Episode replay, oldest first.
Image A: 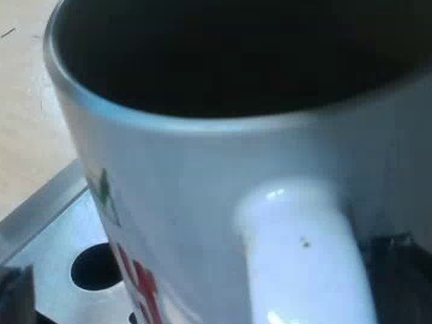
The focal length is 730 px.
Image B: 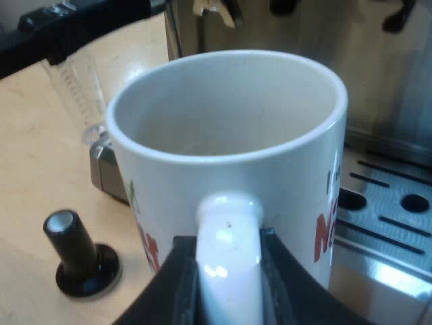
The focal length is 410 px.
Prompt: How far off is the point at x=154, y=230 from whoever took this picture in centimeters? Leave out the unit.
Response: 14.3

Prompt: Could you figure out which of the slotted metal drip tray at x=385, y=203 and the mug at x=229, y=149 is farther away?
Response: slotted metal drip tray

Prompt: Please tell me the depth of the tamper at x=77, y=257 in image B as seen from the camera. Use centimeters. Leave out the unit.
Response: 30.6

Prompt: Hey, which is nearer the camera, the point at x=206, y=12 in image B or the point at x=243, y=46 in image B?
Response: point at x=206, y=12 in image B

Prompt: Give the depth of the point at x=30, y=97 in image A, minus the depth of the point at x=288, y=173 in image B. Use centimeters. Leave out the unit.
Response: 27.6

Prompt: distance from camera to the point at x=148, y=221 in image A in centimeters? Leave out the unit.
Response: 12.7

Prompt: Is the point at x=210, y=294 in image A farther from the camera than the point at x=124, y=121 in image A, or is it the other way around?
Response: point at x=210, y=294 in image A

